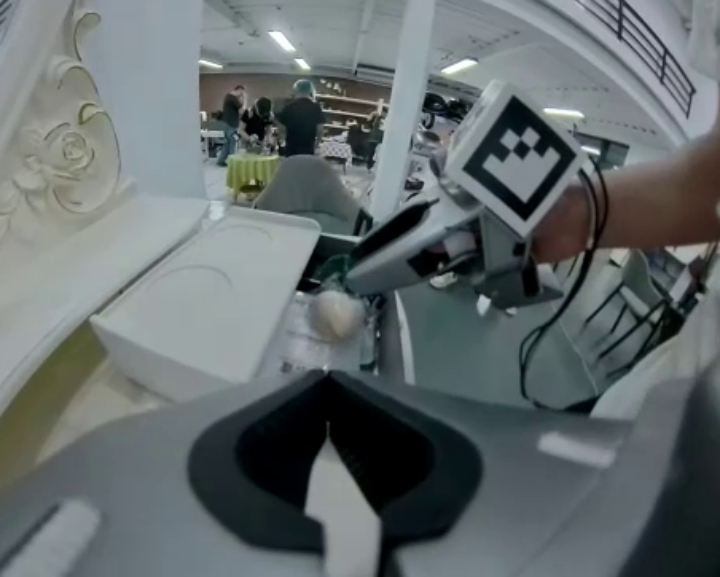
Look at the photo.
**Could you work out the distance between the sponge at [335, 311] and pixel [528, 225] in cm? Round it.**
19

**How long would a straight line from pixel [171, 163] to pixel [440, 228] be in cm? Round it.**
53

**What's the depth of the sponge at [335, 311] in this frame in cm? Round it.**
26

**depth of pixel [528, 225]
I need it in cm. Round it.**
13

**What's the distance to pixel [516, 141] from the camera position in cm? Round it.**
10

